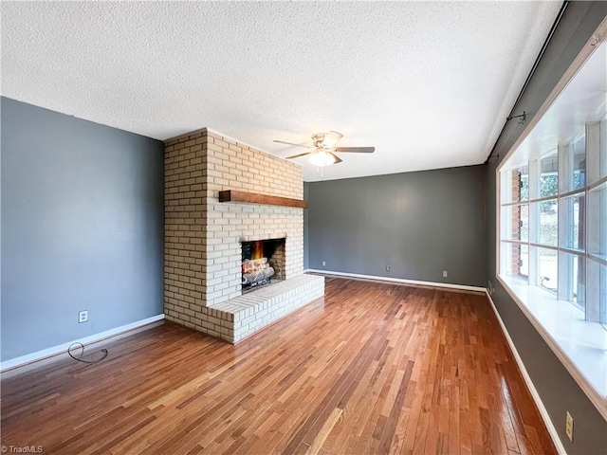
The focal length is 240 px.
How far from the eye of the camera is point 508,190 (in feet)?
11.0

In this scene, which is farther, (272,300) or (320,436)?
(272,300)

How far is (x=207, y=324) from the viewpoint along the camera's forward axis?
9.68 feet

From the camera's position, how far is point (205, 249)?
9.77 ft

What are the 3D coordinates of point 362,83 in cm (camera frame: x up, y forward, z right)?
(116, 196, 48)

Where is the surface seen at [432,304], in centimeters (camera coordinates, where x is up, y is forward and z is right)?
(-128, 403, 214)

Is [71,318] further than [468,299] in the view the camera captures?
No

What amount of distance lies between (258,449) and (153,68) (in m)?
2.65

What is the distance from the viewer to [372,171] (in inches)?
208

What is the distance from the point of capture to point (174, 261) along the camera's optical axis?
3.33 meters

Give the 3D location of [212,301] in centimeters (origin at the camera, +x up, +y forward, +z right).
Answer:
(-93, 304, -113)

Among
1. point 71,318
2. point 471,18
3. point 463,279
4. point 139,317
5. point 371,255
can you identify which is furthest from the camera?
point 371,255

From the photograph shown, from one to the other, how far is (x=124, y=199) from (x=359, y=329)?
3380 mm

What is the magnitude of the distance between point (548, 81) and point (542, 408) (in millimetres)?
2182

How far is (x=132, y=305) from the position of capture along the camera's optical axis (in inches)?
122

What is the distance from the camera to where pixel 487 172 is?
14.5 ft

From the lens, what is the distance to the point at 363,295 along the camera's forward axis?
14.9 feet

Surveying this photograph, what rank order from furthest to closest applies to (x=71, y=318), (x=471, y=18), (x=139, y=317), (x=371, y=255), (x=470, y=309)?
(x=371, y=255), (x=470, y=309), (x=139, y=317), (x=71, y=318), (x=471, y=18)

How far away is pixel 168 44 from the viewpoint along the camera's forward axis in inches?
61.1

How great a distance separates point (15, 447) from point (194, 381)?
1010 millimetres

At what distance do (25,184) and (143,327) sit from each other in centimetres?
198

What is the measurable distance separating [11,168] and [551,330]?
14.9 feet
